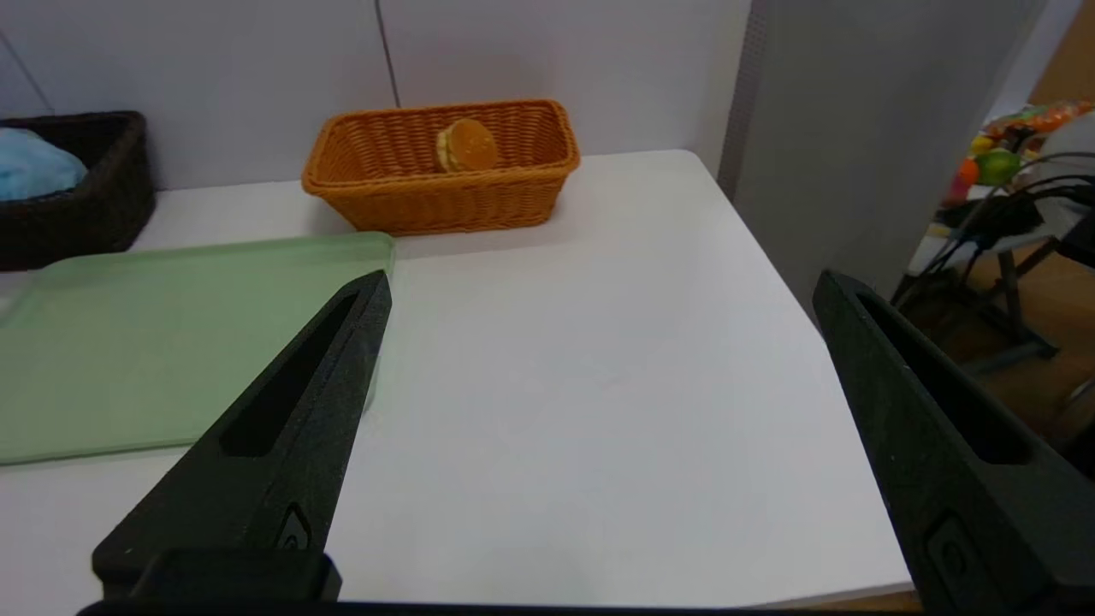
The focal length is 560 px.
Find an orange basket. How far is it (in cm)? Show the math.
Location: (428, 191)
Endpoints: (302, 179), (579, 159)
Apparent size = sqrt((579 - 302)^2 + (179 - 159)^2) = 278 px
Actual size: about 28.7 cm
Depth = focal length * actual size / apparent size = 560 * 28.7 / 278 = 57.8 cm
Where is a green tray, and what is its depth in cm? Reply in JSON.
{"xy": [142, 332], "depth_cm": 52.8}
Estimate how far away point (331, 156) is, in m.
0.639
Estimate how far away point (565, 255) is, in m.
0.611
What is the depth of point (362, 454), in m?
0.426
